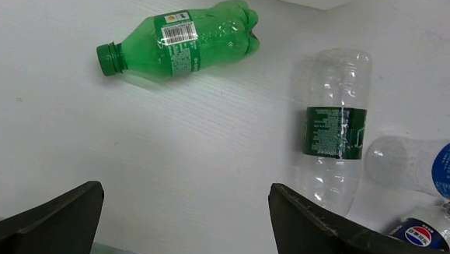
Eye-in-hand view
How much is the width of the green cap (centimetres)?
2.2 centimetres
Kindly provide the distance between the green cap located at x=110, y=54 and the green-labelled bottle located at x=183, y=42.
(A) 7.3 centimetres (B) 4.1 centimetres
(A)
Let's figure out how wide the green-labelled bottle is.
(A) 2.8 centimetres (B) 5.6 centimetres
(B)
Okay, and how long is the green-labelled bottle?
(A) 4.1 centimetres (B) 15.4 centimetres (C) 8.0 centimetres (D) 2.1 centimetres
(B)
How far is the blue label located at x=414, y=231 from me, looking through this camera?
(A) 72.9 centimetres (B) 37.0 centimetres (C) 18.8 centimetres
(B)
Compute the norm of the vector from the blue label located at x=414, y=231 to the green label located at x=335, y=130.
(A) 8.8 centimetres (B) 2.1 centimetres (C) 4.3 centimetres (D) 17.9 centimetres
(D)
I want to know how far the green-labelled bottle is from the camera.
(A) 5.8 centimetres (B) 12.7 centimetres (C) 60.7 centimetres (D) 27.7 centimetres
(D)
